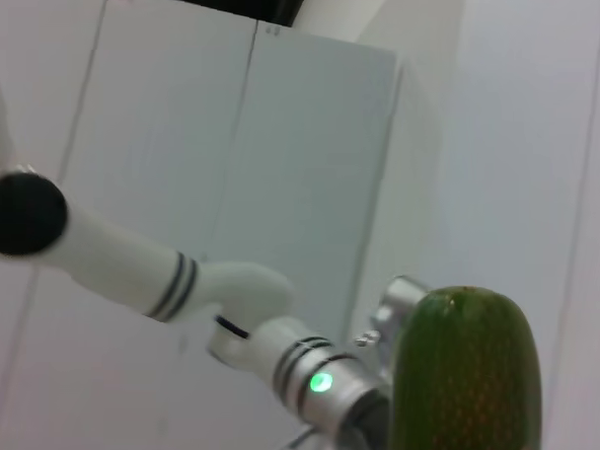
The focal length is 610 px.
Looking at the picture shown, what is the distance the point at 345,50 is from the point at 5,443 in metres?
1.112

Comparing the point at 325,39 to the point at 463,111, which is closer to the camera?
the point at 463,111

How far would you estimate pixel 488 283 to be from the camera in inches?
32.79

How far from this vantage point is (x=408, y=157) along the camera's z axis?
1.217 meters

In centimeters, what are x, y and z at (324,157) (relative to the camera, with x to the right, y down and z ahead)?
(5.6, -15.2, 137.9)

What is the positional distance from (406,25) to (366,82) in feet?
0.519

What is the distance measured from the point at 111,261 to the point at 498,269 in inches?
20.20

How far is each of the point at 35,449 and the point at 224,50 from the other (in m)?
0.940

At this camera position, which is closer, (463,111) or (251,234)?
(463,111)

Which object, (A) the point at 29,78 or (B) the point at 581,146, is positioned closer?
(B) the point at 581,146

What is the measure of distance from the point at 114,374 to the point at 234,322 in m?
0.826

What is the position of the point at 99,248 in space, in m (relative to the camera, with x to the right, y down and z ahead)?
(-0.170, 0.020, 0.524)

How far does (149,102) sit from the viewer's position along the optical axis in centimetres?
136.0

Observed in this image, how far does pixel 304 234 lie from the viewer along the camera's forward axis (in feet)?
4.445

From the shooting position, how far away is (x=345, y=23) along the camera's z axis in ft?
6.715

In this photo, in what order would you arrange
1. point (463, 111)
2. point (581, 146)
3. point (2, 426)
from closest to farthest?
point (581, 146)
point (463, 111)
point (2, 426)

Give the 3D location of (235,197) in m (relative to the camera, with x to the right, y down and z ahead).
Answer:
(-0.142, -0.061, 1.351)

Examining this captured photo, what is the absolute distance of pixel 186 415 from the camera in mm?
1293

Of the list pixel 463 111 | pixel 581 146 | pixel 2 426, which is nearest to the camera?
pixel 581 146

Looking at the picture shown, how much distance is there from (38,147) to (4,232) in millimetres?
906

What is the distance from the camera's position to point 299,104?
139.0 cm

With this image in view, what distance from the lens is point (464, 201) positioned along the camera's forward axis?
94.2 centimetres

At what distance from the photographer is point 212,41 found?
4.570 ft
